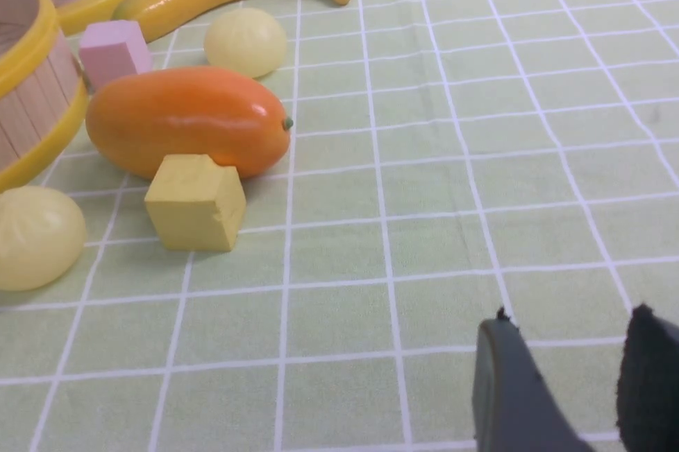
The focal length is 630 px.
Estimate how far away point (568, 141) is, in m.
0.34
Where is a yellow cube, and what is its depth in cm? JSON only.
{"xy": [194, 200], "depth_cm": 29.1}
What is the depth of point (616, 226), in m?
0.29
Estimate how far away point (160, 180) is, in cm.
30.4
